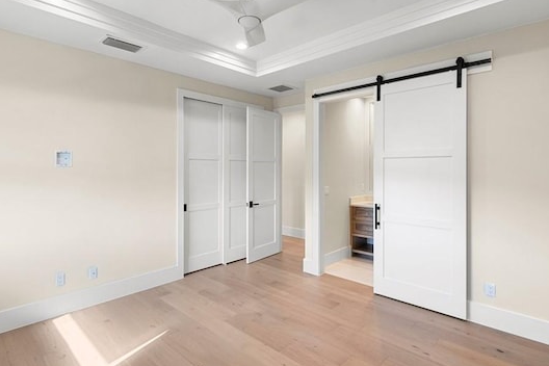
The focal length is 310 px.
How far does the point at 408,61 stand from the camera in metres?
3.29

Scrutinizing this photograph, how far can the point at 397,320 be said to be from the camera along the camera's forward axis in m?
2.97

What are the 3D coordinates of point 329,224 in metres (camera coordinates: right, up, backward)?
(0.80, -0.60, -4.56)

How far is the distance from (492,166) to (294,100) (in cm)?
305

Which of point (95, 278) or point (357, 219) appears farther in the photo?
point (357, 219)

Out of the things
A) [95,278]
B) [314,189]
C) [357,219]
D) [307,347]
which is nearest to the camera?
[307,347]

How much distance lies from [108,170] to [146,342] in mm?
1812

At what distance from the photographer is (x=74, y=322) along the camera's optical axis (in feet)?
9.30

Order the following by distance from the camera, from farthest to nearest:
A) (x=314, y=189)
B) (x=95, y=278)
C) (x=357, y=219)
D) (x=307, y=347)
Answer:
1. (x=357, y=219)
2. (x=314, y=189)
3. (x=95, y=278)
4. (x=307, y=347)

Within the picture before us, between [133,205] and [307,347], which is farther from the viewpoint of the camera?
[133,205]

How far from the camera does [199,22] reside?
2.87 m

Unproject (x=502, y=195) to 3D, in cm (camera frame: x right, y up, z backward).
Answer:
(202, -11, -280)

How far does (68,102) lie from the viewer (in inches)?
117

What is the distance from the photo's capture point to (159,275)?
3.77m

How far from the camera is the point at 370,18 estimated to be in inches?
112

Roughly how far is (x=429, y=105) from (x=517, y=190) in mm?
1074

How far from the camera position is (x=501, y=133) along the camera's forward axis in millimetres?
2786

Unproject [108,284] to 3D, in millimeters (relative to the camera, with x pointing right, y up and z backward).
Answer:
(-1814, -1104, -3322)

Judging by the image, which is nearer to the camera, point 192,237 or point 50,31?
point 50,31

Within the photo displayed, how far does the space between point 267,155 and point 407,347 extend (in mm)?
3263

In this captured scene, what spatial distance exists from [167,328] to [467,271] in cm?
283

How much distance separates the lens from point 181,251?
3980mm

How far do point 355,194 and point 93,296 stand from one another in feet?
12.8
